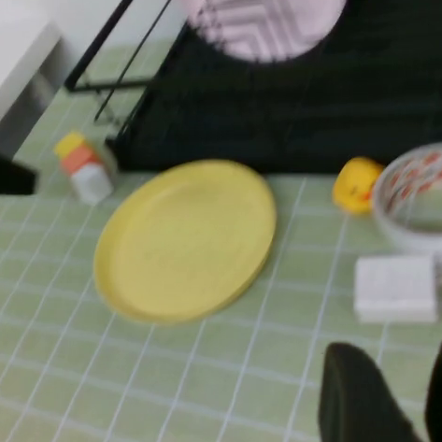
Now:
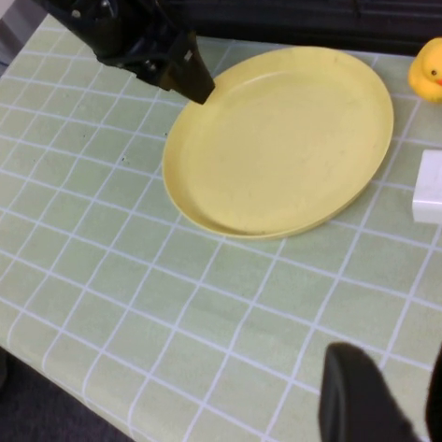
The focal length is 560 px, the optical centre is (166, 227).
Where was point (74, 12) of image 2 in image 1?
moved
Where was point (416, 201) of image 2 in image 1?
[359, 302]
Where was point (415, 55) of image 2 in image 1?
[338, 174]
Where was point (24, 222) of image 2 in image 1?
out of view
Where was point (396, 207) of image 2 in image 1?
[344, 311]
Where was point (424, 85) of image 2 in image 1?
[347, 202]
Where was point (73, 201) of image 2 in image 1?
[44, 336]
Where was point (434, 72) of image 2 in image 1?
[354, 190]
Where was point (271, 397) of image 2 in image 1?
out of view
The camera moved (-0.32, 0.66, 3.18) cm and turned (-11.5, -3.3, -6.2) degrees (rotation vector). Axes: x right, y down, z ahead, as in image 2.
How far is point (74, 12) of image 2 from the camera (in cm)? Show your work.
Match in image 1: it moved, so can't triangulate
Depth by eye: about 39.4 cm
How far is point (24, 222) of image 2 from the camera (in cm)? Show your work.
Match in image 1: out of view, so can't triangulate
Depth by eye: about 55.2 cm
